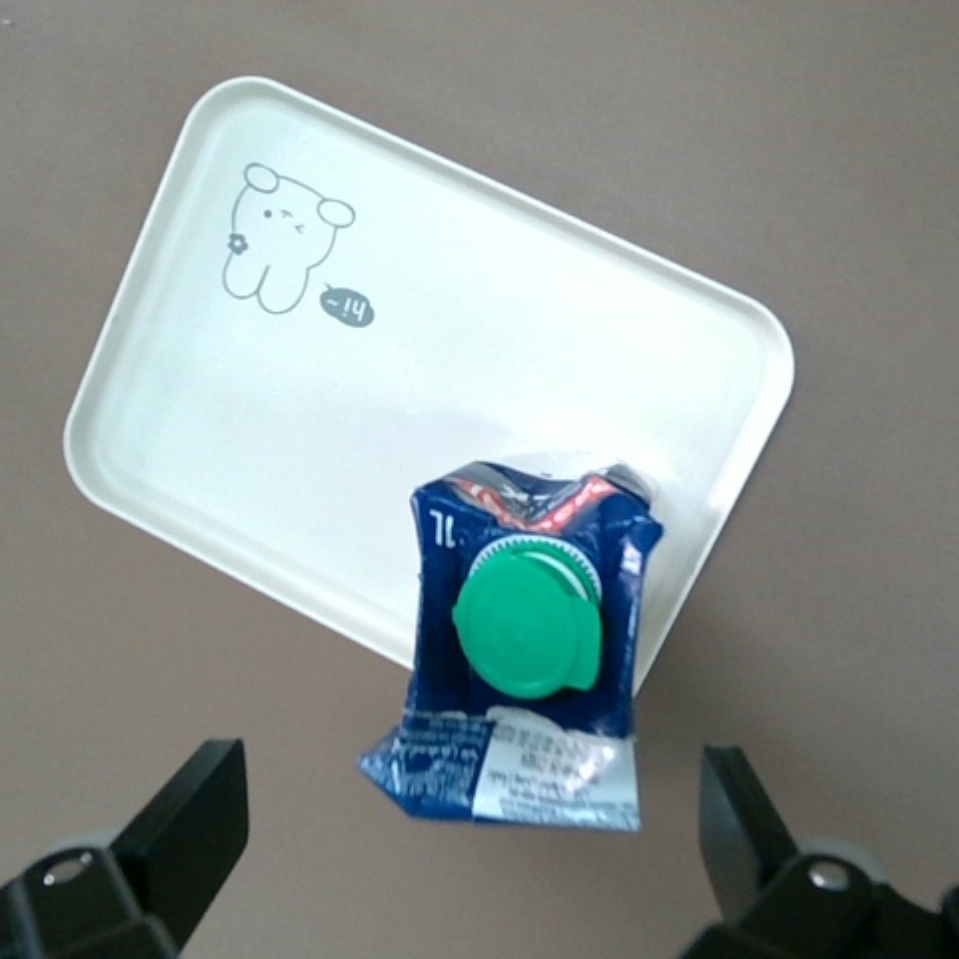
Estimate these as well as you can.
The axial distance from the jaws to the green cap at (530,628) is 4.2 cm.
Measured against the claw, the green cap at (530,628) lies right.
